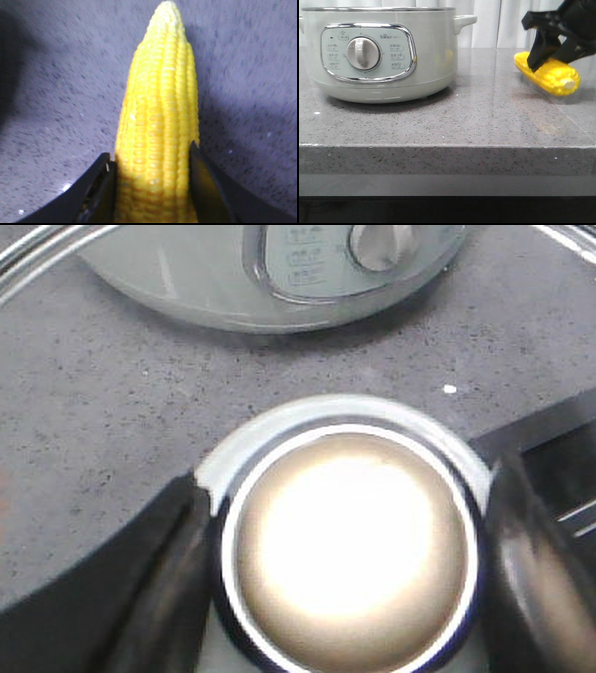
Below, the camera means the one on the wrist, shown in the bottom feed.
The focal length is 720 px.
Give me the depth of the pot located at (186, 230). In centimeters, please.

32.0 centimetres

Estimate how far from the lens the point at (439, 496) is. In centimeters, please.

11.3 centimetres

how far the pot located at (186, 230) from the point at (236, 549)
In centimeters, please.

24.0 centimetres

Give the depth of the point at (99, 454) relative to the camera. In centimeters, please.

35.5 centimetres

Figure out whether the point at (236, 549) or the point at (478, 233) is nearer the camera.

The point at (236, 549)

